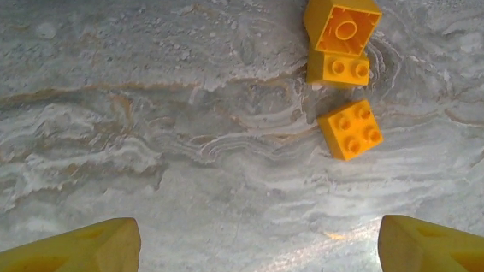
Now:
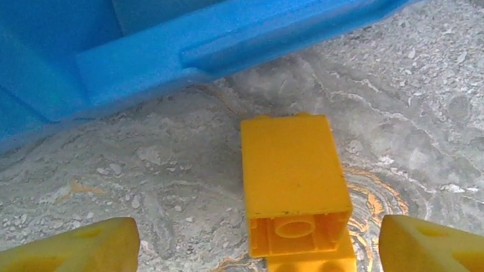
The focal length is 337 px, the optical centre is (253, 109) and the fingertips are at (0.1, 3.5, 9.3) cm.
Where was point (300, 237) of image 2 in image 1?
[345, 40]
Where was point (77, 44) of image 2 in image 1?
out of view
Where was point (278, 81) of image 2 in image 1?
out of view
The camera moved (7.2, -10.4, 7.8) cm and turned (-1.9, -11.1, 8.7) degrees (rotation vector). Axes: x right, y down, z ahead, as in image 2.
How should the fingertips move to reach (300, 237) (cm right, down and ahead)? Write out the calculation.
In image 1: (345, 40)
Lens distortion: small
Without the rotation = (345, 40) rotated by (1.9, 11.1, -8.7) degrees = (407, 3)
Disparity in y = 3 − 237 = -234 px
Pixels from centre = 3 − 109 = -106 px
Depth = (focal length × move down − pixels from centre × move ahead) / disparity = (337 × (-10.4) − (-106) × 7.8) / (-234) = (-3504.8 − (-826.8)) / (-234) = -2678 / (-234) = 11.4 cm
Right of the camera = (x − centre x) × depth / focal length = (300 − 253) × 11.4 / 337 = 1.6 cm
Down from the camera = (y − centre y) × depth / focal length = (237 − 109) × 11.4 / 337 = 4.3 cm
Offset = (right, down, depth) − fingertips = (1.6, 4.3, 11.4) − (0.1, 3.5, 9.3) = (1.5, 0.8, 2.1) cm
Is that point where the fingertips would close? no
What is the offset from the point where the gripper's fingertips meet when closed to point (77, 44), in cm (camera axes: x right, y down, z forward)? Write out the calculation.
In image 1: out of view, so can't triangulate
Depth ≈ 9.5 cm
Right of the camera = (x − centre x) × depth / focal length = (77 − 253) × 9.5 / 337 = -5.0 cm
Down from the camera = (y − centre y) × depth / focal length = (44 − 109) × 9.5 / 337 = -1.8 cm
Offset = (right, down, depth) − fingertips = (-5.0, -1.8, 9.5) − (0.1, 3.5, 9.3) = (-5.1, -5.3, 0.2) cm
Is that point where the fingertips would close? no
